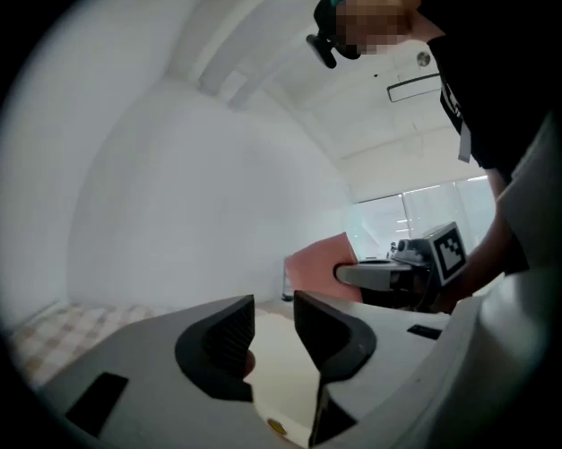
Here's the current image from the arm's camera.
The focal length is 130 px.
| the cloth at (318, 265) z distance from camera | 20.9 cm |
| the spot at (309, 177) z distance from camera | 128.0 cm |
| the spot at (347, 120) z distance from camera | 166.8 cm |
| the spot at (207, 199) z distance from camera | 56.9 cm |
